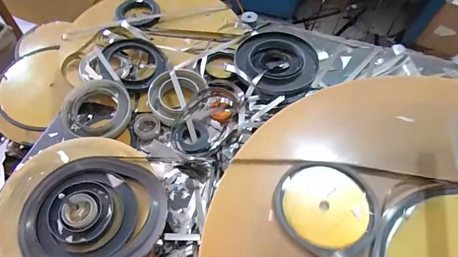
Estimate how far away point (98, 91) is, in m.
0.652
